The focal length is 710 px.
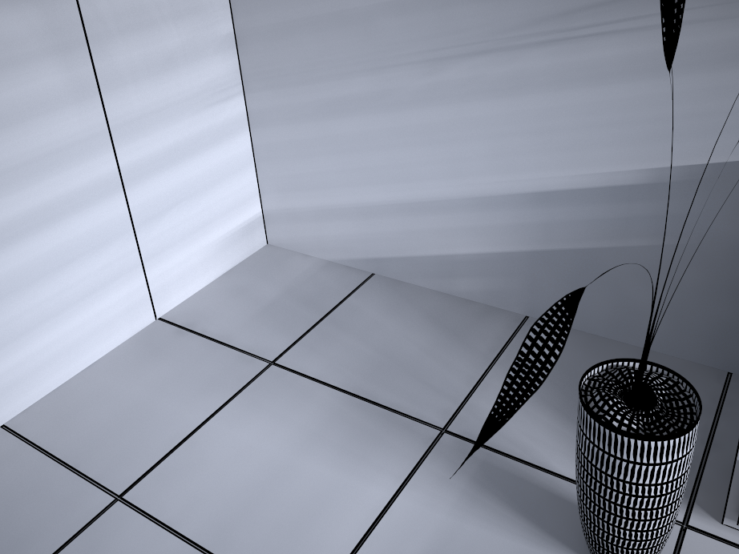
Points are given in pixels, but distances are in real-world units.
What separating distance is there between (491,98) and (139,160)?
3.73ft

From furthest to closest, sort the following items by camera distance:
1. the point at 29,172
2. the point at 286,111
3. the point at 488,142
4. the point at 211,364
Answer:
the point at 286,111 > the point at 211,364 > the point at 488,142 > the point at 29,172

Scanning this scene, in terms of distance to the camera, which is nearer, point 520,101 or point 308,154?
point 520,101

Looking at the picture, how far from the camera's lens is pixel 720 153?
5.84 ft

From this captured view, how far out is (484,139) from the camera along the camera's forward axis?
2.13 metres

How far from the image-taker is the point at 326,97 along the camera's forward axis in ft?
7.80

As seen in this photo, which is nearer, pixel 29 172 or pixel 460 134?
pixel 29 172

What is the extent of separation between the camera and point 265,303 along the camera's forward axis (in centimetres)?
254

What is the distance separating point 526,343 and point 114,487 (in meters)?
1.25

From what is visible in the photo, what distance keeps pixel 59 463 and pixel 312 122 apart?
52.4 inches

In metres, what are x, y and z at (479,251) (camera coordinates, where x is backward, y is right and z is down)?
(-2.34, 0.36, -0.08)

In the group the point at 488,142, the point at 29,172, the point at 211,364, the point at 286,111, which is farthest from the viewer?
the point at 286,111

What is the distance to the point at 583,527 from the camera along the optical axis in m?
1.54

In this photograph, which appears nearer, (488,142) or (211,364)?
(488,142)

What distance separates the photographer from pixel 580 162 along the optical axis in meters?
1.99

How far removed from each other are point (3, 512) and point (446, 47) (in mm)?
1723

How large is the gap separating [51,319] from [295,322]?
2.51 feet

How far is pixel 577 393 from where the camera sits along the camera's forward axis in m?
2.04

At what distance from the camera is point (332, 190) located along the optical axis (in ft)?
8.45

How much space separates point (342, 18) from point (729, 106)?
3.78 feet

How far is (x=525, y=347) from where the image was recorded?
110 centimetres

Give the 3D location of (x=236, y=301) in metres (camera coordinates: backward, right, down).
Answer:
(-2.57, -0.48, 0.09)

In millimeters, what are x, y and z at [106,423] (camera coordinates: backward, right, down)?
(-2066, -757, 420)
